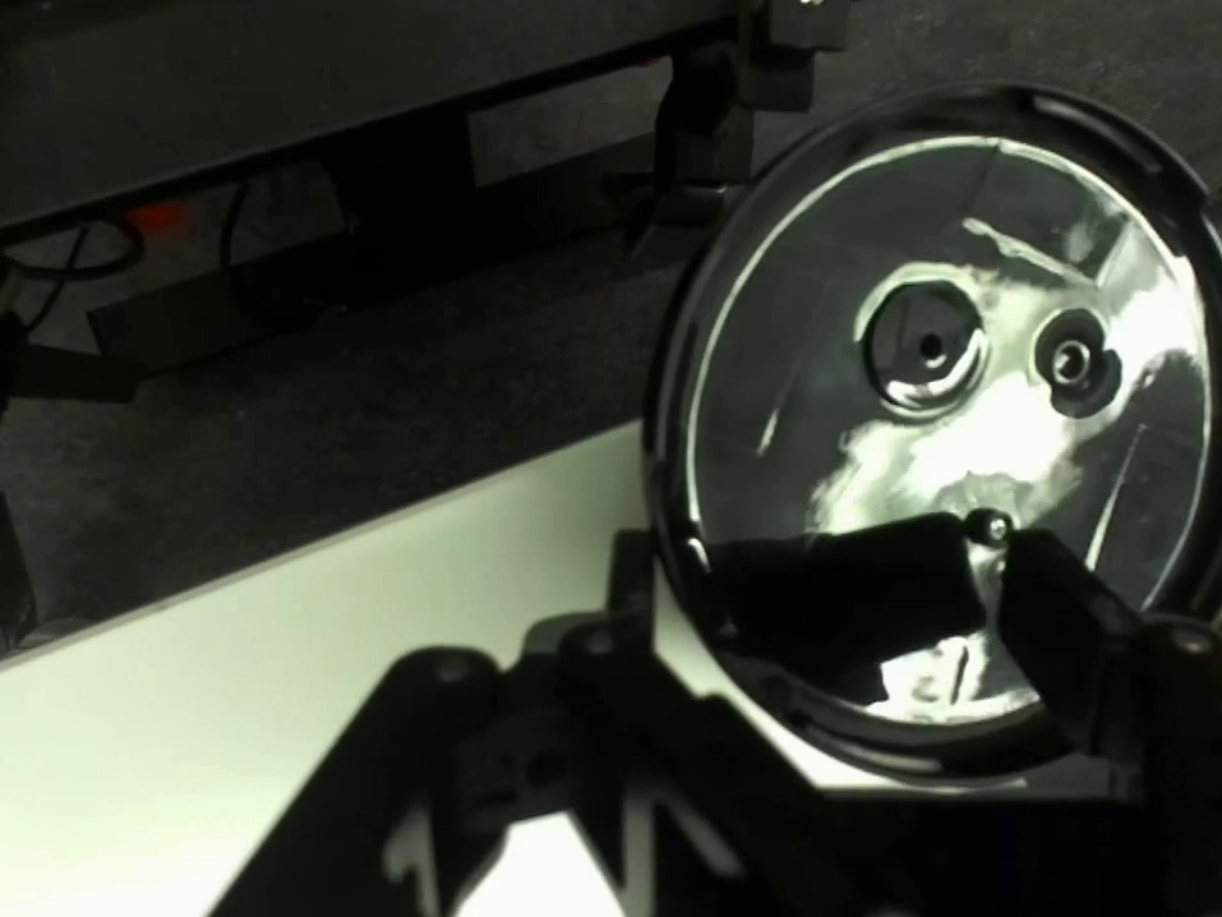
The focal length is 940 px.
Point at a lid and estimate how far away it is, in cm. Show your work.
Location: (958, 355)
Opposite edges: (887, 103), (1017, 763)
Size in pixels = sqrt((1017 - 887)**2 + (763 - 103)**2) = 673 px
True size ~ 11.4 cm
Depth = focal length * true size / size in pixels = 940 * 11.4 / 673 = 15.9 cm
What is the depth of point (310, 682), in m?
0.171
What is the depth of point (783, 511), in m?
0.158
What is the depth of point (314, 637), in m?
0.171
